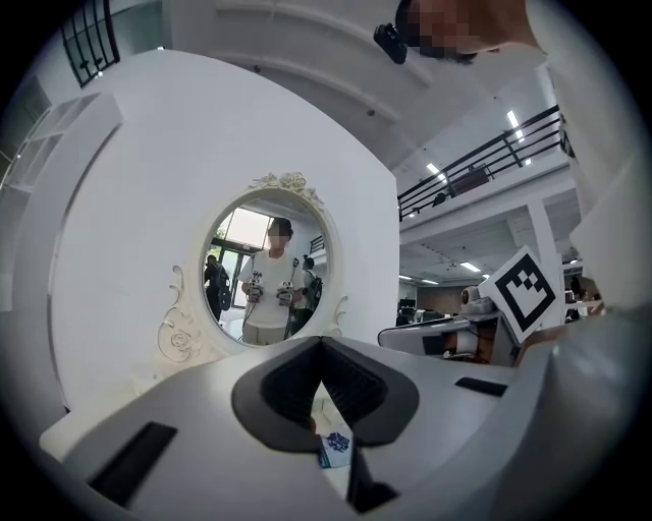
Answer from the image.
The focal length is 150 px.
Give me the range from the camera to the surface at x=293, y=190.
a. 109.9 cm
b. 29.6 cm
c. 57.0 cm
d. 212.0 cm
c. 57.0 cm

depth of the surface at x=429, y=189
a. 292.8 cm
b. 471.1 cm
a. 292.8 cm

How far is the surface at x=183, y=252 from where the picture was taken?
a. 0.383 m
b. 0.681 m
a. 0.383 m

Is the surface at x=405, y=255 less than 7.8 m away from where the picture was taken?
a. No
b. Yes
b. Yes

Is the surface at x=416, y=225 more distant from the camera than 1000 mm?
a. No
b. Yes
b. Yes

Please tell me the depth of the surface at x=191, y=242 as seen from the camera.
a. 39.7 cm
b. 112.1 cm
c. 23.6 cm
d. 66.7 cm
a. 39.7 cm

